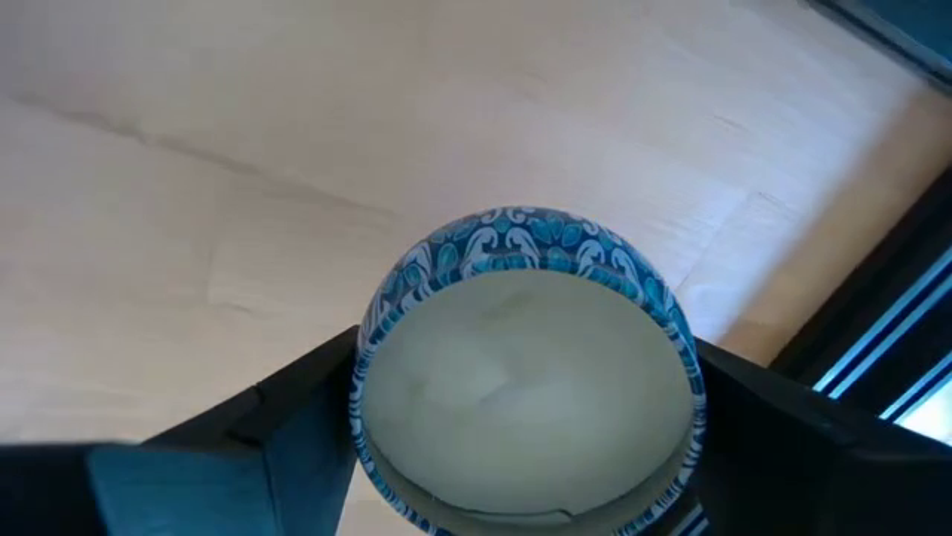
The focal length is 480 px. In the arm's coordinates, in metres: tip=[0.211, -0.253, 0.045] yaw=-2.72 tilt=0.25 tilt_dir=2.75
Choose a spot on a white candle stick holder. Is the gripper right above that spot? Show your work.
White candle stick holder: at (530, 402)
Where the gripper would land: (520, 348)
Gap right in the picture ≈ -0.005 m (measured parallel to the ground, though from here the point appears right of the landing spot)
Gap up in the picture ≈ 0.009 m (measured parallel to the ground, though from here the point appears below the landing spot)
Picture right, in the arm's axes = (cos(yaw), sin(yaw)) = (cos(-2.72), sin(-2.72)) = (-0.912, -0.409)
Picture up, in the arm's axes = (-sin(yaw), cos(yaw)) = (0.409, -0.912)
Move = gap right * picture right + gap up * picture up = -0.005 * (-0.912, -0.409) + 0.009 * (0.409, -0.912) = (0.008, -0.006) m
Target = tip + move = (0.211, -0.253) + (0.008, -0.006) = (0.219, -0.259) m
Distance to move = sqrt(0.008^2 + (-0.006)^2) = 0.010 m
Lined up (within 0.02 m)? 0.010 < 0.02, so yes
